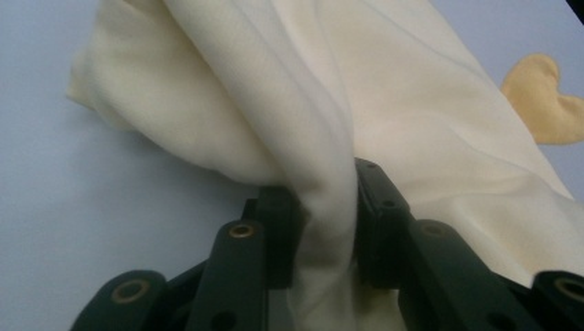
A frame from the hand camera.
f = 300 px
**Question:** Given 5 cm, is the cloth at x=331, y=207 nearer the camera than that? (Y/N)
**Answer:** N

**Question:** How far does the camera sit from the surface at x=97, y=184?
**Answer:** 8.9 cm

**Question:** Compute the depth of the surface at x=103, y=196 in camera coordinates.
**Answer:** 8.9 cm

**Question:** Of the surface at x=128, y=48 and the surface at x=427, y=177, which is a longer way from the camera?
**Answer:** the surface at x=427, y=177

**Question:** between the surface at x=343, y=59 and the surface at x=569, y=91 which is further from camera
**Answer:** the surface at x=569, y=91

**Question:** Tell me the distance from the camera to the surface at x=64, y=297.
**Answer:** 7.8 cm

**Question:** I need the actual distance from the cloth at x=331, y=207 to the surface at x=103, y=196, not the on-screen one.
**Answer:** 6.8 cm

